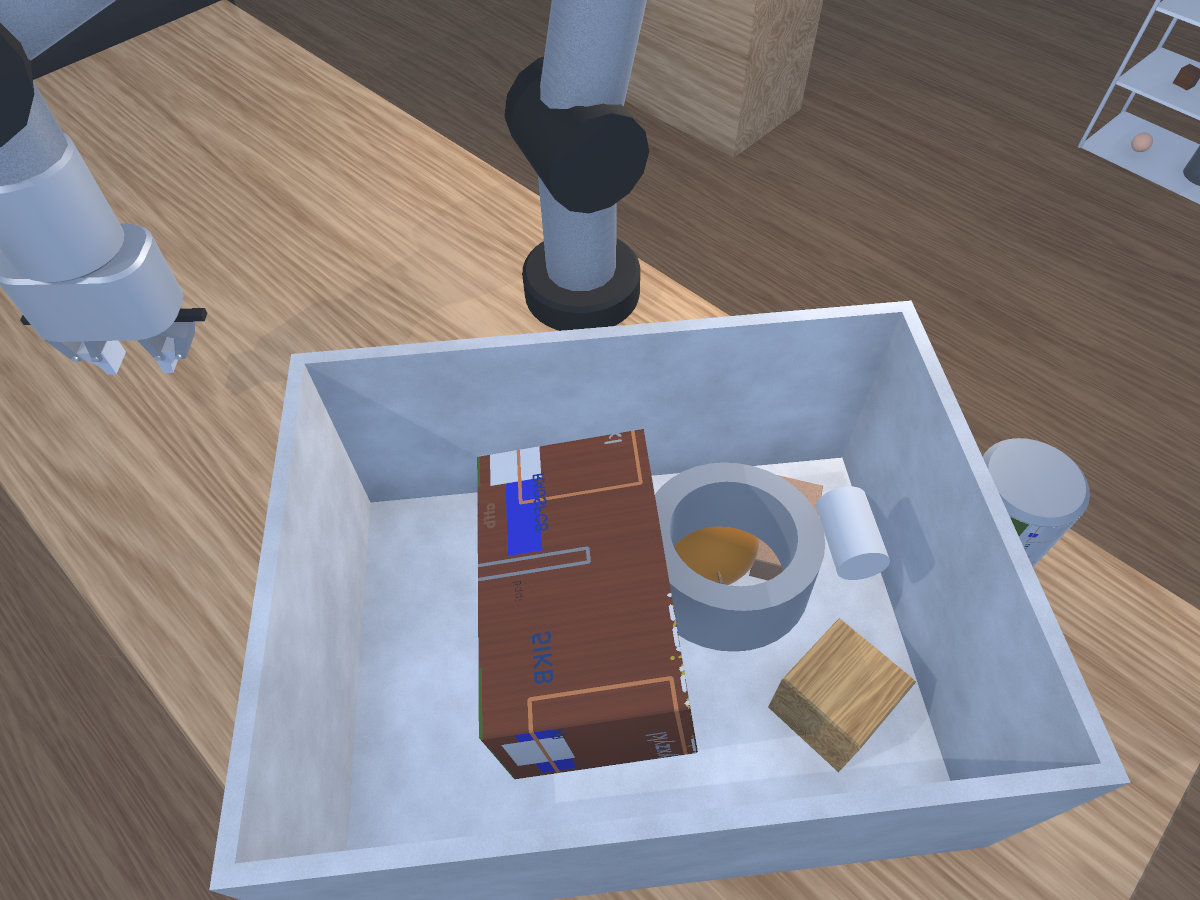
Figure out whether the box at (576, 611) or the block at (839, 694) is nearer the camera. the box
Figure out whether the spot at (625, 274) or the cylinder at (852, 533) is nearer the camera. the cylinder at (852, 533)
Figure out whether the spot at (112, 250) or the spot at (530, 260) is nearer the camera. the spot at (112, 250)
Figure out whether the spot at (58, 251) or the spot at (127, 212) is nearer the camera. the spot at (58, 251)
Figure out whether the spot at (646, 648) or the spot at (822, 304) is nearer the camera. the spot at (646, 648)
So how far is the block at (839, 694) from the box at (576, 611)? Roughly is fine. approx. 20 centimeters
